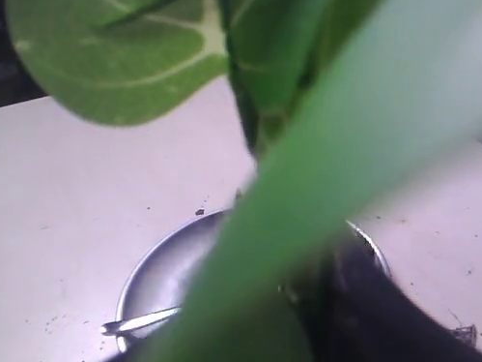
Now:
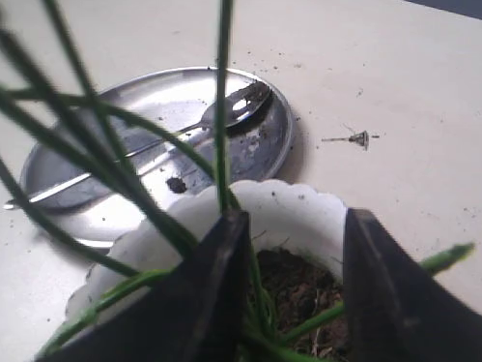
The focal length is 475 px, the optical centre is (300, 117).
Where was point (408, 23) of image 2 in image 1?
out of view
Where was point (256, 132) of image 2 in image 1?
hidden
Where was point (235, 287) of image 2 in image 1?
on the gripper
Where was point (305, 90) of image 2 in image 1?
[408, 253]
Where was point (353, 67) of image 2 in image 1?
[463, 236]
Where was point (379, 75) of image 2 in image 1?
out of view
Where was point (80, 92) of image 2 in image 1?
hidden
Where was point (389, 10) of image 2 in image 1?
out of view
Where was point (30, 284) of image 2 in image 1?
out of view
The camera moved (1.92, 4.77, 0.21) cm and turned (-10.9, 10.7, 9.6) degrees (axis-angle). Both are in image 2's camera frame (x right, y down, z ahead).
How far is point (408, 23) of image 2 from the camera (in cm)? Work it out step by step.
Match in image 1: out of view, so can't triangulate
Depth by eye ≈ 48.0 cm
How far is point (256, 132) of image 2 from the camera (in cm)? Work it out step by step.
Match in image 1: hidden, so can't triangulate
Depth by eye ≈ 35.0 cm
